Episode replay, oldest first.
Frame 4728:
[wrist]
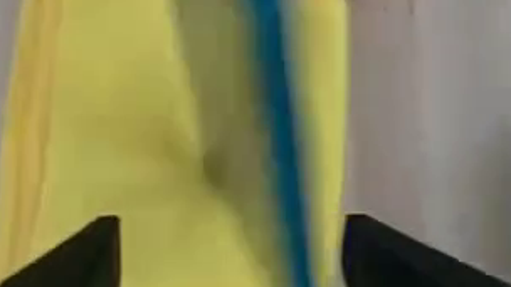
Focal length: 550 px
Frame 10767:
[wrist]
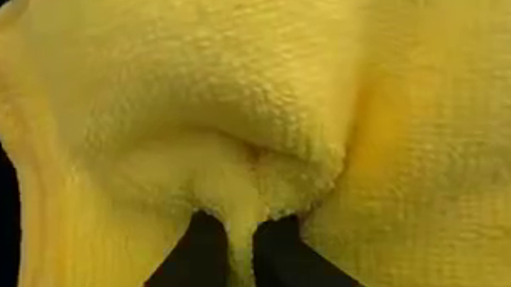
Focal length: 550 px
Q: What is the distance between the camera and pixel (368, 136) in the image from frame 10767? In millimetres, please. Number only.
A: 104
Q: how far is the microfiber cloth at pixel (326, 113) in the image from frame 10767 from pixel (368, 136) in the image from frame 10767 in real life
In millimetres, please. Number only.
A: 11
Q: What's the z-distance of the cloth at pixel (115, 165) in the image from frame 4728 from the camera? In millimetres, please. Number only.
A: 236
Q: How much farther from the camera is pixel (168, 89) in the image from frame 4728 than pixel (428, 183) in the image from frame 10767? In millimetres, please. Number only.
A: 143
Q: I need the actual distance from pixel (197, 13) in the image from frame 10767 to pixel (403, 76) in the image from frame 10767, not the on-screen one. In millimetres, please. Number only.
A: 40
